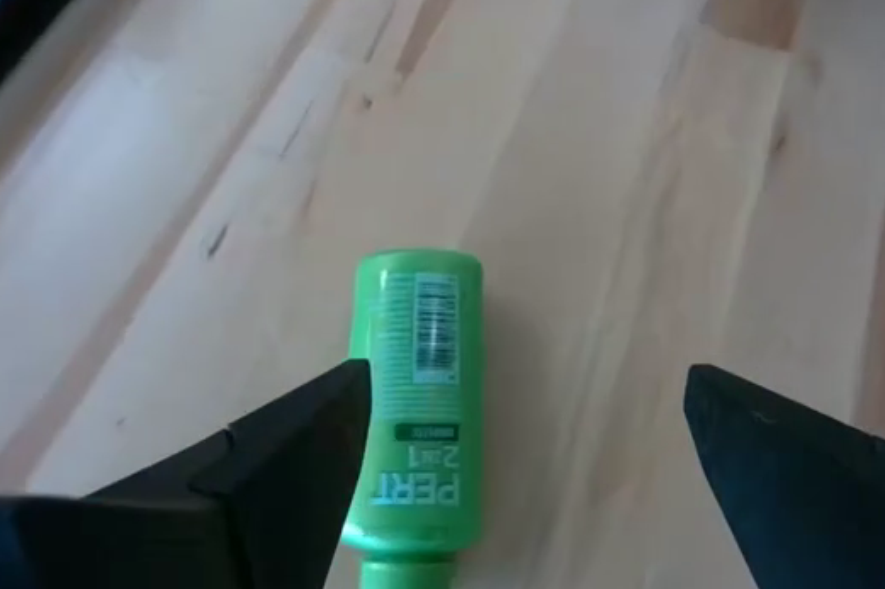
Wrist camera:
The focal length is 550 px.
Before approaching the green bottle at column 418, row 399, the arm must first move 0.026m to the left and 0.017m down.
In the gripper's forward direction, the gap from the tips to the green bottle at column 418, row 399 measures 0.028m.
